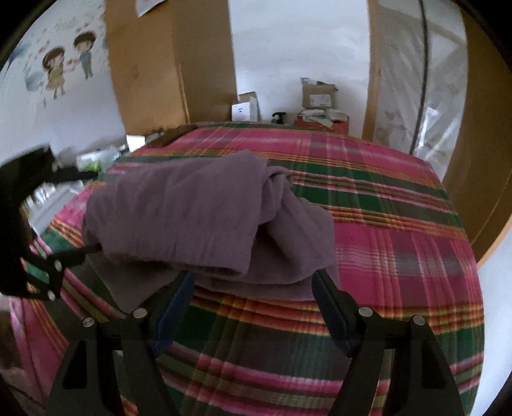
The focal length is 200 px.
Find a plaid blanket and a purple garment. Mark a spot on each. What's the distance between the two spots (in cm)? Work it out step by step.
Plaid blanket: at (240, 356), depth ≈ 12.5 cm
Purple garment: at (228, 218), depth ≈ 13.5 cm
Gap in the image plane ≈ 10.5 cm
Depth gap = 13.5 - 12.5 = 1.0 cm
Total distance = sqrt(gap in the image plane^2 + depth gap^2) = sqrt(10.5^2 + 1.0^2) = 10.5 cm
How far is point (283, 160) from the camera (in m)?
0.334
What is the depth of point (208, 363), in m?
0.121
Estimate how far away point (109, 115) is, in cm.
112.7
